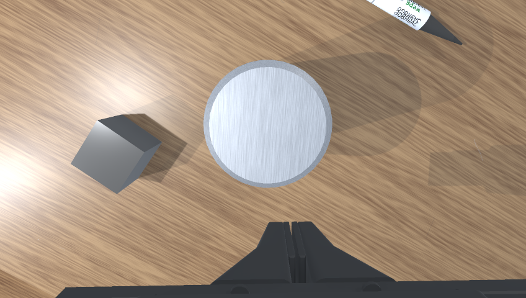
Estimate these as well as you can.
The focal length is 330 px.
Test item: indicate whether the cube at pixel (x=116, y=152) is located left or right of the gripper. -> I'd say left.
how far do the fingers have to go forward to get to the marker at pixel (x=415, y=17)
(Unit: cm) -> Around 14.8 cm to go.
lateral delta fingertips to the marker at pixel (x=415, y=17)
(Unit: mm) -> For the marker at pixel (x=415, y=17): 110 mm right.
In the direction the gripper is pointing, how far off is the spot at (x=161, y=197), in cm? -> About 17.2 cm, forward only.
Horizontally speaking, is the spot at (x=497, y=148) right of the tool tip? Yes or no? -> Yes
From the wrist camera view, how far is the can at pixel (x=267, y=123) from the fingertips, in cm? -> It measures 7.2 cm.
